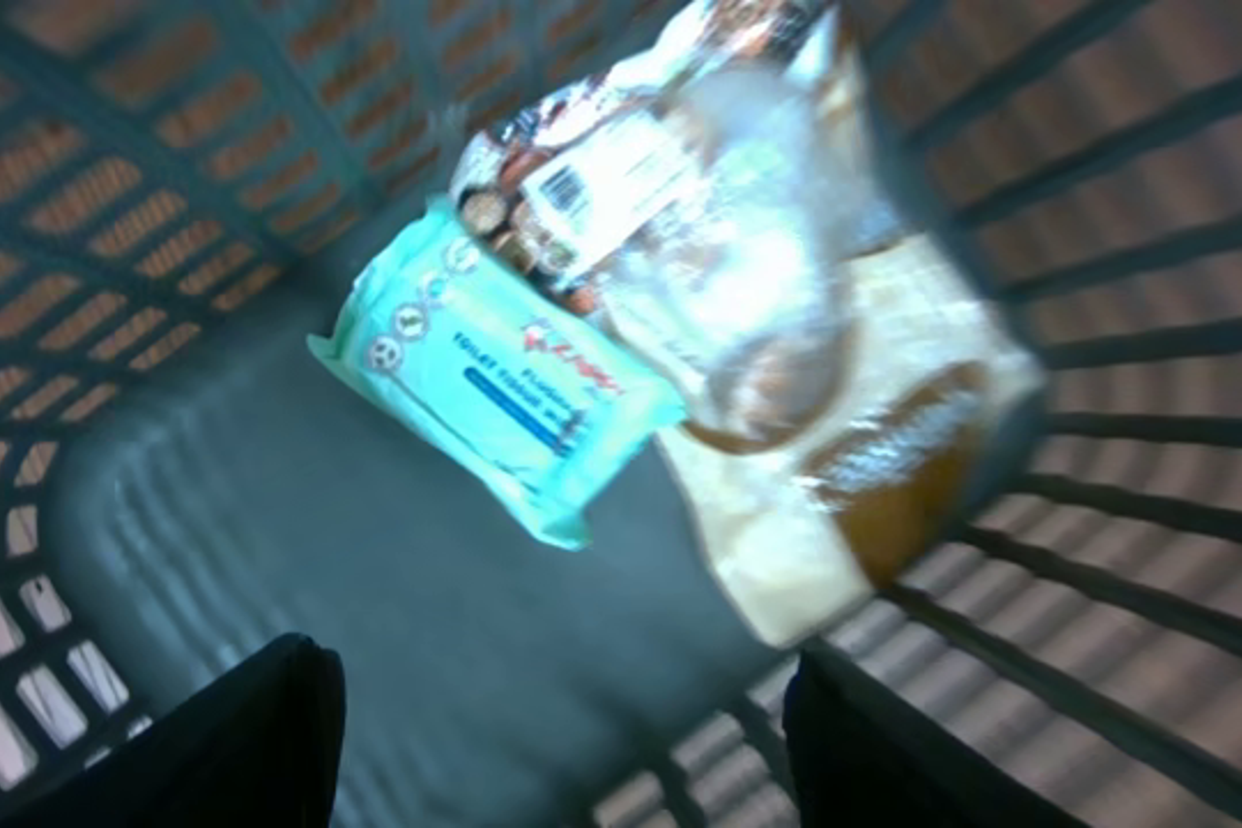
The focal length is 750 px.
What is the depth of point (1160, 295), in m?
0.228
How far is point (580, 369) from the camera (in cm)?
27.2
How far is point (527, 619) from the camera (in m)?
0.296
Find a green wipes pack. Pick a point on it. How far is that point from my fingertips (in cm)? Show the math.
Where the fingertips would meet: at (551, 680), depth ~ 9.5 cm
Green wipes pack: at (507, 382), depth ~ 27.3 cm
Ahead = object depth - fingertip depth = 27.3 - 9.5 = 17.8 cm
Right of the fingertips ~ -1.8 cm
Down from the fingertips ~ -4.6 cm
Distance = sqrt(ahead**2 + right**2 + down**2) = sqrt(17.8**2 + (-1.8)**2 + (-4.6)**2) = 18.5 cm
